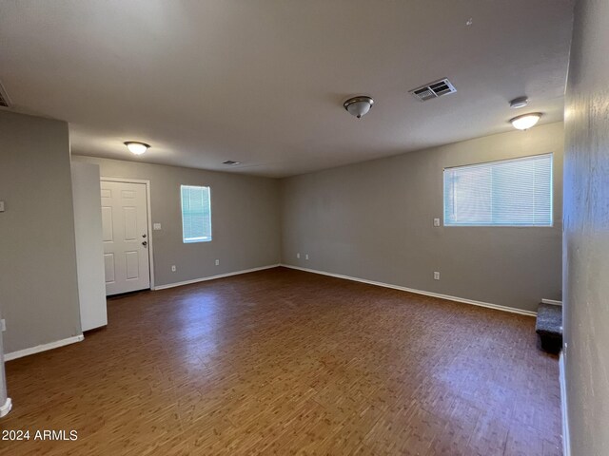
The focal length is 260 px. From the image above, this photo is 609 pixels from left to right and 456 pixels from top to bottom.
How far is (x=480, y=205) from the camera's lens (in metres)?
3.86

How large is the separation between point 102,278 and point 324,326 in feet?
9.55

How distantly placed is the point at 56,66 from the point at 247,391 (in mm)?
2822

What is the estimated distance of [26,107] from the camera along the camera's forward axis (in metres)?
2.52

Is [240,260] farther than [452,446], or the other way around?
[240,260]

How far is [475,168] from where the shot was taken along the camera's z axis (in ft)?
12.8

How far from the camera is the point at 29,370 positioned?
2.42 metres

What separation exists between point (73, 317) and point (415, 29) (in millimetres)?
4270

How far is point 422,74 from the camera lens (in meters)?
2.07

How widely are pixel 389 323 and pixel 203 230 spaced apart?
14.5ft

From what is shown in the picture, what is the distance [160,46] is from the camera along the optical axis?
168cm

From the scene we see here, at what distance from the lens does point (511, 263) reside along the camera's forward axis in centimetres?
357

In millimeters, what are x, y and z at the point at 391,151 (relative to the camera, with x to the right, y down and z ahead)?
(1509, -1328, 4480)

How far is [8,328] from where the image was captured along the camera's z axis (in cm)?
261

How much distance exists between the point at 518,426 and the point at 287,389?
1589 mm

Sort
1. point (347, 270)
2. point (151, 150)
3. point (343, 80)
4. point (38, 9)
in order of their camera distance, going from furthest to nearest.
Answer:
point (347, 270) > point (151, 150) > point (343, 80) > point (38, 9)

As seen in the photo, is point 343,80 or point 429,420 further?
point 343,80

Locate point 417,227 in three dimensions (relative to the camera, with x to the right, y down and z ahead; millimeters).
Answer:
(1966, -8, 4508)

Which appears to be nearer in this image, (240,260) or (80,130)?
(80,130)

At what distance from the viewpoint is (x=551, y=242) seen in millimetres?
3271

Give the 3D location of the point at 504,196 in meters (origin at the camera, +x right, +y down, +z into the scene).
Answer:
(2.82, -0.45, 3.64)

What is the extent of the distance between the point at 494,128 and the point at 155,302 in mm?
5696

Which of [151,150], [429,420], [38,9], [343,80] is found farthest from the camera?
[151,150]
